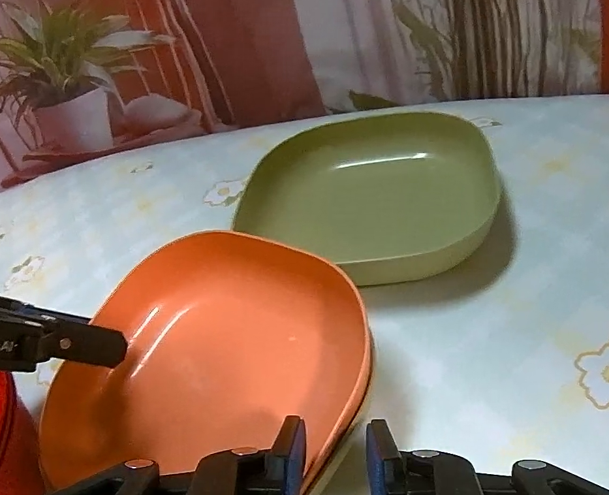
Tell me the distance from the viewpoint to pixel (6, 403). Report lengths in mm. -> 191mm
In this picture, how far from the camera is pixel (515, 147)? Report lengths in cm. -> 32.3cm
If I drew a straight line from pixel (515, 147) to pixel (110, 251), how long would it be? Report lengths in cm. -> 31.2cm
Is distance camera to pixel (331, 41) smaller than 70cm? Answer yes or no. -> yes
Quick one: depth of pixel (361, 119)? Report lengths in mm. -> 337mm
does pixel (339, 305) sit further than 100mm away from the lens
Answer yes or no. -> yes
